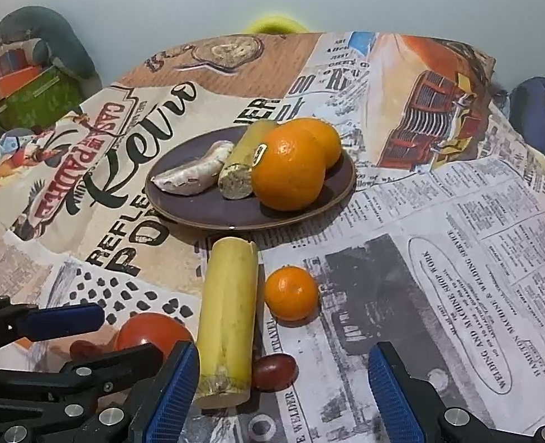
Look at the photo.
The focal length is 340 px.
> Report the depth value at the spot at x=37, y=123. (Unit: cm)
123.0 cm
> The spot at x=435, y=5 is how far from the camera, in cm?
100.7 cm
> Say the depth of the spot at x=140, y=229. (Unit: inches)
11.6 in
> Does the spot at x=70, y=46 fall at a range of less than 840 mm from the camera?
No
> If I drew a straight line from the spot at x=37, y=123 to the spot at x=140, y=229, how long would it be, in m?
1.392 m
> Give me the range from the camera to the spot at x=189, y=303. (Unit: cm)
22.7 cm
